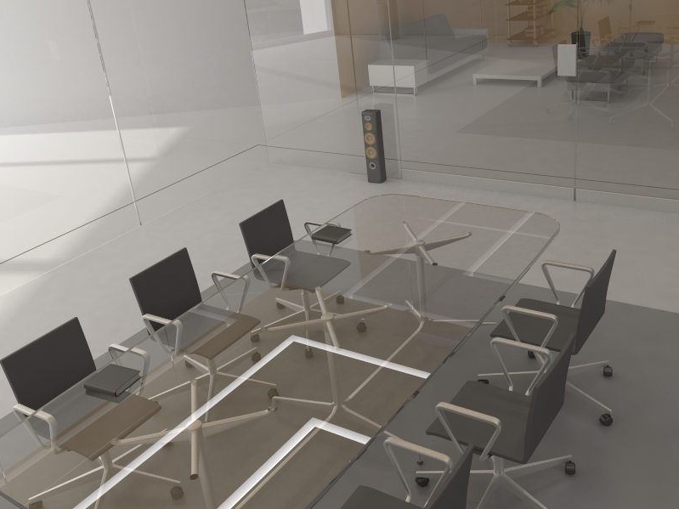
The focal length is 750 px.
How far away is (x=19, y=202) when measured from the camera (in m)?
5.94

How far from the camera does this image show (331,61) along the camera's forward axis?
7.27 meters

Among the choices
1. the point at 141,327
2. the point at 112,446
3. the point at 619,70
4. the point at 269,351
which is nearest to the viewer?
the point at 112,446

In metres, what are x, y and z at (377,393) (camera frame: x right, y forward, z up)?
(0.15, 3.00, -0.55)

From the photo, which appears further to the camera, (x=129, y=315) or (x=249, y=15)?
(x=249, y=15)

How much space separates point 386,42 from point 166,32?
2012 mm

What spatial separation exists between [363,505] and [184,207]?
4899mm

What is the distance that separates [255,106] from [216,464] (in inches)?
227

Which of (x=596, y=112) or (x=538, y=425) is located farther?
(x=596, y=112)

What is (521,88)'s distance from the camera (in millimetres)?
6266

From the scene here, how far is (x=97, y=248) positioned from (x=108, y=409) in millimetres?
3738

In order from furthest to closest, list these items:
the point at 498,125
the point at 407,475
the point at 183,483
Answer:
1. the point at 498,125
2. the point at 407,475
3. the point at 183,483

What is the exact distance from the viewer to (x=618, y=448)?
3612mm

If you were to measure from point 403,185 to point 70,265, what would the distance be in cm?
308

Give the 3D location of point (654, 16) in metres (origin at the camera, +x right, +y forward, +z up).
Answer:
(2.31, 5.45, 1.75)

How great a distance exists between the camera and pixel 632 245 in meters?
5.53

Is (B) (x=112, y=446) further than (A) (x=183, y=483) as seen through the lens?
Yes

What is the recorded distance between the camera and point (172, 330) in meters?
3.65

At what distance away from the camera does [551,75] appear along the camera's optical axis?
239 inches

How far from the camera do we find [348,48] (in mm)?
7091

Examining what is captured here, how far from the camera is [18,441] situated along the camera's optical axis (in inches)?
118

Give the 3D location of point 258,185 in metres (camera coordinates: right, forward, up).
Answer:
(-0.82, 7.65, 0.70)

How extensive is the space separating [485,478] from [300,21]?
5.18m
